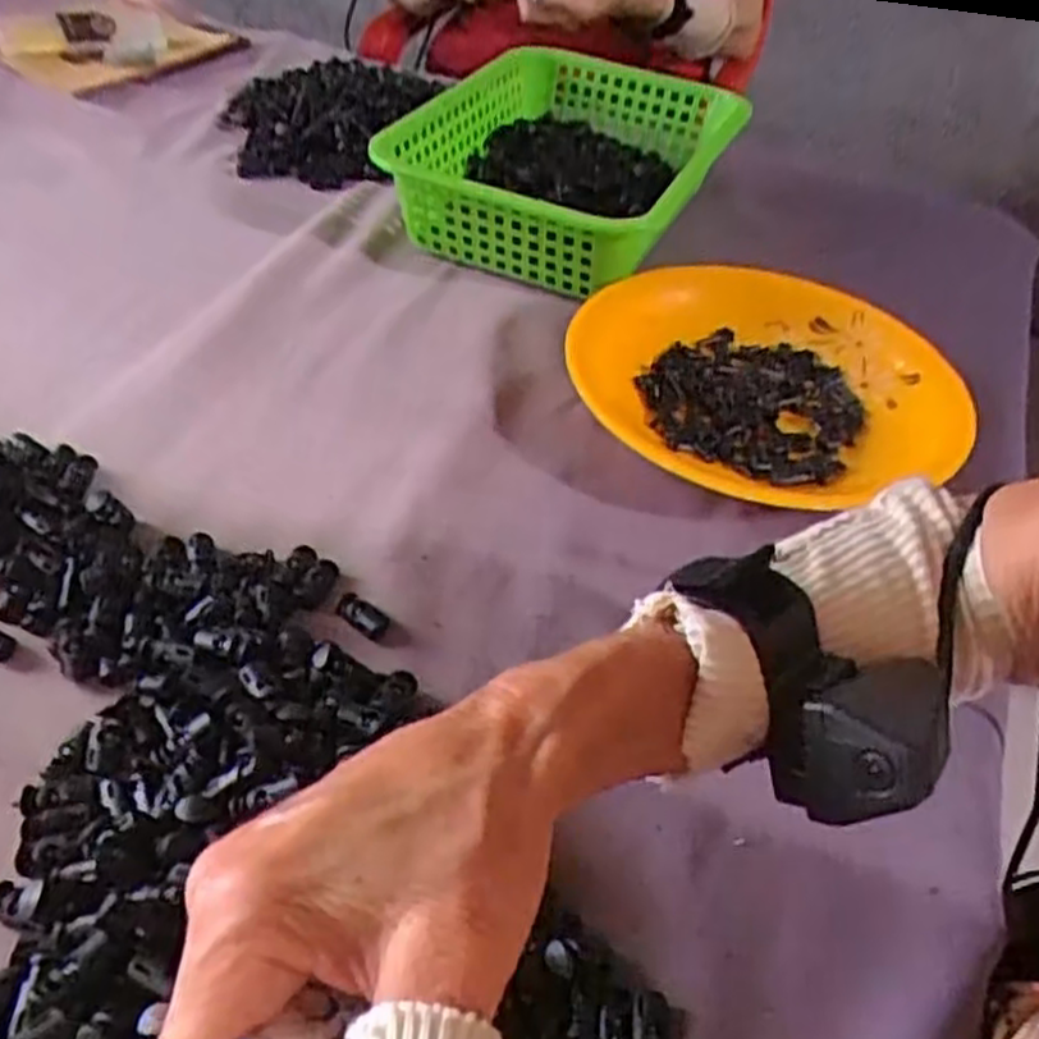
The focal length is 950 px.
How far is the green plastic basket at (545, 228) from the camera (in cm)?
77.7
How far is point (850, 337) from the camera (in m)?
0.580
